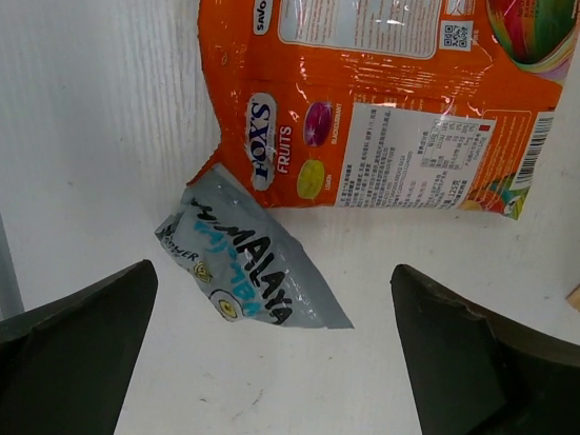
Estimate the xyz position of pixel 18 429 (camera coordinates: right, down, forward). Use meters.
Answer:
(-0.050, 0.039, 0.075)

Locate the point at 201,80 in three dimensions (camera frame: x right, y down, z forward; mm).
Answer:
(-41, -64, 194)

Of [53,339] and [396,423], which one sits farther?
[396,423]

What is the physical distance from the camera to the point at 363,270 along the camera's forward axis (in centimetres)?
23.4

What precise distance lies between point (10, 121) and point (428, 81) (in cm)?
19.6

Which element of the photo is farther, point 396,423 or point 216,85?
point 396,423

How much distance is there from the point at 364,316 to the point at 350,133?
125 millimetres

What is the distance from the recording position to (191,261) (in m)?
0.188

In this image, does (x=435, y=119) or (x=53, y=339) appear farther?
(x=435, y=119)

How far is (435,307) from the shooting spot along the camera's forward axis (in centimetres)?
10.6

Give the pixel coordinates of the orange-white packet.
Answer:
(394, 93)

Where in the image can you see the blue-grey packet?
(242,267)

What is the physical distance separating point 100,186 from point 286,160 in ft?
0.347

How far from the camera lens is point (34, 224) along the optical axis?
0.222m

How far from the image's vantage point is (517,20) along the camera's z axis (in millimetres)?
154

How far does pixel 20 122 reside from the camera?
0.201m

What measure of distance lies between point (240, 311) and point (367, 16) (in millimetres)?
135

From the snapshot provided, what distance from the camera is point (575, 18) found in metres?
0.162

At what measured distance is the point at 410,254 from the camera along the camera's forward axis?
0.230m
